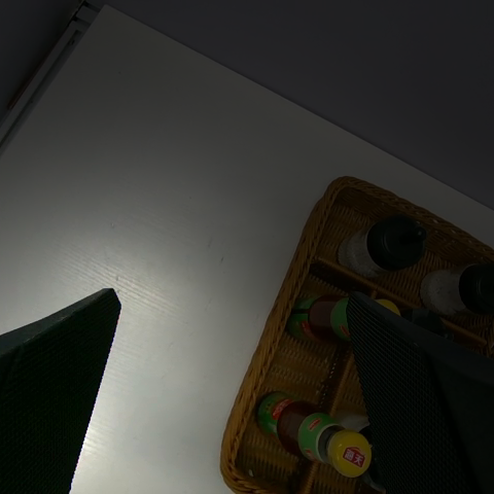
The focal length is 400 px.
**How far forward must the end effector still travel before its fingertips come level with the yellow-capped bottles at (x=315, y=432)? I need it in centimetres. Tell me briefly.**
Estimated 1.8 cm.

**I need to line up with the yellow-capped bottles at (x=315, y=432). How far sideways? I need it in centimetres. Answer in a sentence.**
That's 6.5 cm to the right.

